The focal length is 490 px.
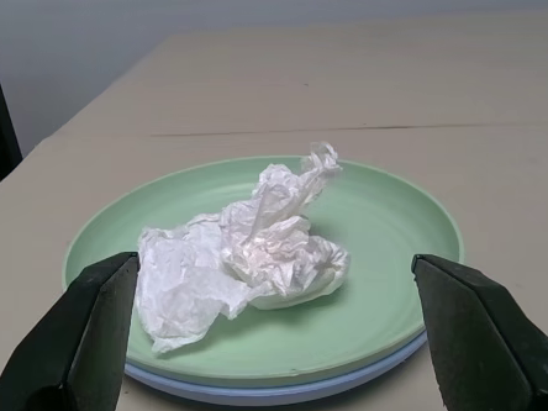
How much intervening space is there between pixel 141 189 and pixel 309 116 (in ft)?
0.811

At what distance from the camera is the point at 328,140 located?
1.424 ft

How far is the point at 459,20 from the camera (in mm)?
920

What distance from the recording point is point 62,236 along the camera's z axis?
308 millimetres

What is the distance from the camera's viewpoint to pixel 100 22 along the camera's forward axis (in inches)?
53.84

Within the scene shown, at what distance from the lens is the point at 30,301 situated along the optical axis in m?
0.248

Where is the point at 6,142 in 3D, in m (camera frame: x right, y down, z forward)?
(-0.651, -0.154, 1.126)

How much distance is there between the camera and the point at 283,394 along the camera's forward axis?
16.9 centimetres

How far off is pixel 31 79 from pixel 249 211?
1512mm

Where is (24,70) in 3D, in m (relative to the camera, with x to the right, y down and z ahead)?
(-0.785, -0.425, 1.461)

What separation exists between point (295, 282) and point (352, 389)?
4.9 cm

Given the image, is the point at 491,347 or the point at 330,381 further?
the point at 330,381

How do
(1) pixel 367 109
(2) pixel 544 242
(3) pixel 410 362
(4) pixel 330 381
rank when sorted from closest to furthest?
(4) pixel 330 381 < (3) pixel 410 362 < (2) pixel 544 242 < (1) pixel 367 109

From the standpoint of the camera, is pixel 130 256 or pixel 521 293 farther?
pixel 521 293

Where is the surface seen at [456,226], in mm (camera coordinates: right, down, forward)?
(86, 10, 239)

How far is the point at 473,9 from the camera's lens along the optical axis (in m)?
1.300

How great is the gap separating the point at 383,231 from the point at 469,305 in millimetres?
167

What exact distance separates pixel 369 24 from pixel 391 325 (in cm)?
86.2

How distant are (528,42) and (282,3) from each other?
2.457ft

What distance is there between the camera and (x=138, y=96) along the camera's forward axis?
0.603m

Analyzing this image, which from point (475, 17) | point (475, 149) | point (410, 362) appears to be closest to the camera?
point (410, 362)

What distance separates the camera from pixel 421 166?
37.8 cm

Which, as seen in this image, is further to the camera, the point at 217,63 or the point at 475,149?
the point at 217,63
